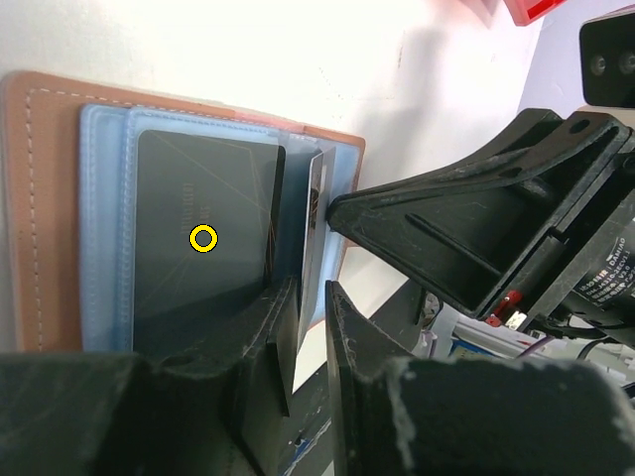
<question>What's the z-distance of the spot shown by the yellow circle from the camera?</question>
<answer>about 0.127 metres</answer>
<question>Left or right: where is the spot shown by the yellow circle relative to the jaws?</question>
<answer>left</answer>
